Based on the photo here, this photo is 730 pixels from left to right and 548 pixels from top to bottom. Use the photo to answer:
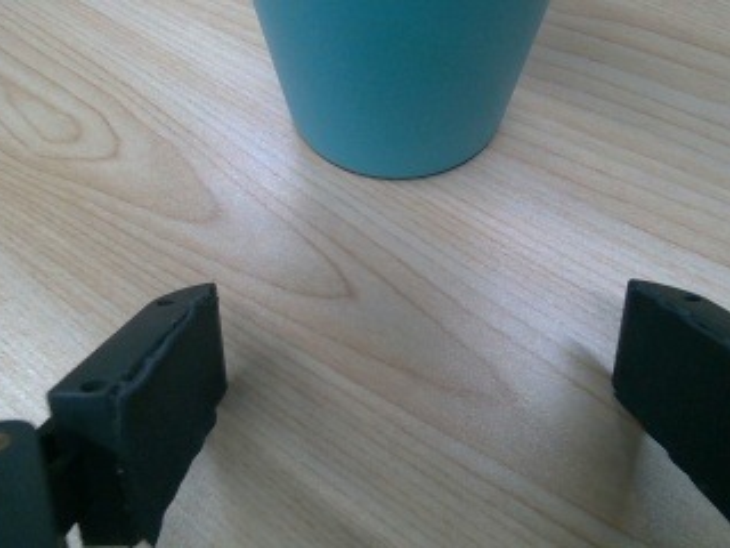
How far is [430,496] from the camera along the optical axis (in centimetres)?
9.5

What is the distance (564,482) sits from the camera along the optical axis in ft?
0.314

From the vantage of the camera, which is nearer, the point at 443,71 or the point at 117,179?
the point at 443,71

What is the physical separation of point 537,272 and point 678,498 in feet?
0.175

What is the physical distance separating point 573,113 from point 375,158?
0.063 metres

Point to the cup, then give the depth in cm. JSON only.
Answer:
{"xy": [400, 81], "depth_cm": 10.1}

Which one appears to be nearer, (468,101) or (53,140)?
(468,101)

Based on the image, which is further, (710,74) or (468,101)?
(710,74)

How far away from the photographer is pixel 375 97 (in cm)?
10.6

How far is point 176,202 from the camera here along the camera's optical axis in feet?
0.423

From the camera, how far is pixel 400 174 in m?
0.129

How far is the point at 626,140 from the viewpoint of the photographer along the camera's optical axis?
0.136 m

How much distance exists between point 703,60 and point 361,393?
148 millimetres

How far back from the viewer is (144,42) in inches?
6.28

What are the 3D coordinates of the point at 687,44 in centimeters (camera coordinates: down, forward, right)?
(-7.3, 15.5, 10.3)

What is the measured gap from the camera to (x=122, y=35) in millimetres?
161

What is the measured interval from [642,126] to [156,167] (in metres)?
0.136

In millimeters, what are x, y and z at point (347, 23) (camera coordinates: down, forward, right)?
(-46, 90, -3)
